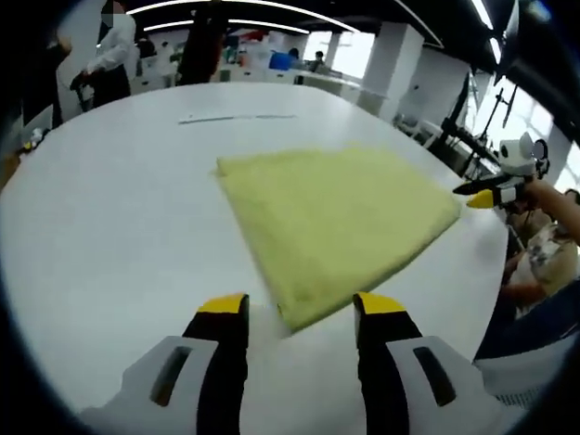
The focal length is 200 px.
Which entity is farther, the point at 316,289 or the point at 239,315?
the point at 316,289

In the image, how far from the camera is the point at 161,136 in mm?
300

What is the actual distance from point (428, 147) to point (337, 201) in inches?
82.59

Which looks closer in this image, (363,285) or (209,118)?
(363,285)

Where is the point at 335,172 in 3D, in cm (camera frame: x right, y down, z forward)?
(6.8, -6.8, 28.5)

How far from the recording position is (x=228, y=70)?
5.512 ft

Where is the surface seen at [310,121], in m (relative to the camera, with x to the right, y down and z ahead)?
(0.049, -0.237, 0.447)

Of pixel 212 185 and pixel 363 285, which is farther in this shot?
pixel 212 185

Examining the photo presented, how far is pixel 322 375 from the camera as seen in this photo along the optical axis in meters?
0.101

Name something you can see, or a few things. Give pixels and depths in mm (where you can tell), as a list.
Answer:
- round white table [108,226]
- folded pale-yellow cloth garment [333,222]: 208 mm

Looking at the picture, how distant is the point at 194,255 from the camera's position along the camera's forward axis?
154 millimetres

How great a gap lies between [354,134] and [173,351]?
1.697ft

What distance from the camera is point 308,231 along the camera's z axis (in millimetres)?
193

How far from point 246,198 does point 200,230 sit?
62mm

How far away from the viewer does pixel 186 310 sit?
12.0 cm

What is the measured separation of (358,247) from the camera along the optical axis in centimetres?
18.8

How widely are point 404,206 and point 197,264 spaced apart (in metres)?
0.273

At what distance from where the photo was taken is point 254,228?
0.608 feet
